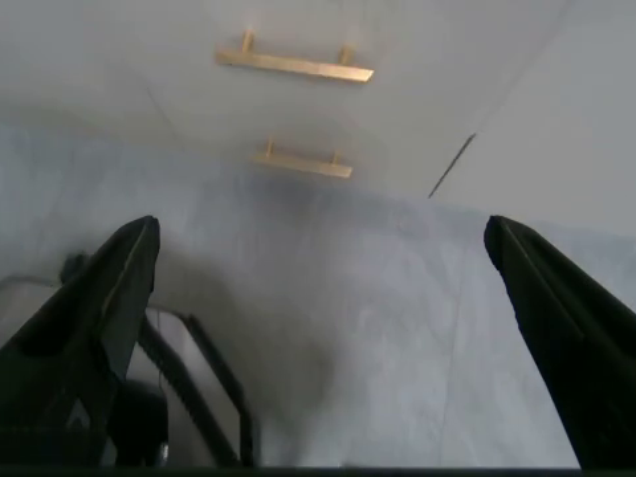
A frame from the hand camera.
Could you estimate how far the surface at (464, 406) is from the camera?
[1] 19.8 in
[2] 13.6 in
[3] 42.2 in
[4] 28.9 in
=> [4]
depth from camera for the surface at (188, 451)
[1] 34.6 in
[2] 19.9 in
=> [2]
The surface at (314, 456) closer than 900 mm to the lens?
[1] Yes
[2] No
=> [1]
